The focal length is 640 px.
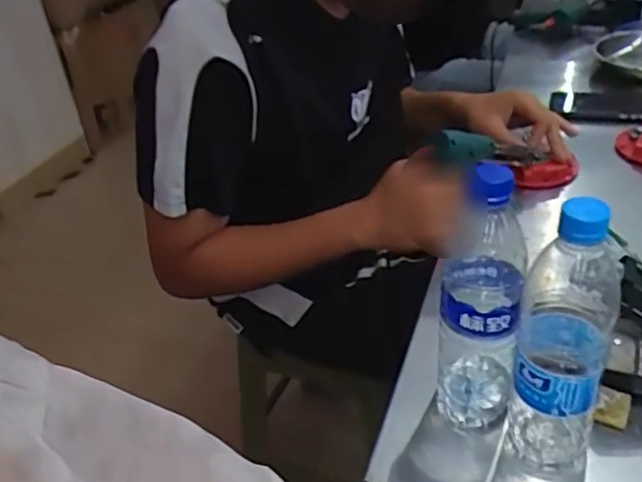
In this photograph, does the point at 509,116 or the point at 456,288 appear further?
the point at 509,116

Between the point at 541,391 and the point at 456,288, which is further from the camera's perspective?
the point at 456,288

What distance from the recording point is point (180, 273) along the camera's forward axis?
853 mm

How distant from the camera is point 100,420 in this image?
26.2 cm

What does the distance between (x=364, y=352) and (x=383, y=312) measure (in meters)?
0.083

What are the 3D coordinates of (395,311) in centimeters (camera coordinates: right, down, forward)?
(10.5, 10.0, 90.3)

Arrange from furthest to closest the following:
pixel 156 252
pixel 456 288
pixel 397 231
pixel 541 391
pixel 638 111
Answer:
pixel 638 111 → pixel 156 252 → pixel 397 231 → pixel 456 288 → pixel 541 391

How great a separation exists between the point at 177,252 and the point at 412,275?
321 mm

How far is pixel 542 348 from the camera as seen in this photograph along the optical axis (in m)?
0.502

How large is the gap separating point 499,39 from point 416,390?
107.3cm

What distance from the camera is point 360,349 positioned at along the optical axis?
3.132 ft

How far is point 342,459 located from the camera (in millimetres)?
1332

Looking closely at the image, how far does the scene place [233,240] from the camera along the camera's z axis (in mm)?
796

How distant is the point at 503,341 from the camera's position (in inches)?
19.64

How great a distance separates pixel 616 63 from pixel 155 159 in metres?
0.841

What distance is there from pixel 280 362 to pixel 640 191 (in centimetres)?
59.4

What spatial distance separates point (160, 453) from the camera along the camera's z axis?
0.298 m

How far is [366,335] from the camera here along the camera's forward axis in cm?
93.7

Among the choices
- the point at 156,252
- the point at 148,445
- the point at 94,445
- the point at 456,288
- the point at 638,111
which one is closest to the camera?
the point at 94,445

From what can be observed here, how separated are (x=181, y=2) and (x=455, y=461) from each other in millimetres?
632

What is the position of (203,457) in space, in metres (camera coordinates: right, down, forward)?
(-0.060, 0.110, 0.324)

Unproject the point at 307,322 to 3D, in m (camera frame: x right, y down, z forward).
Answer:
(-0.020, 0.123, 0.953)

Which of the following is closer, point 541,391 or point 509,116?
point 541,391
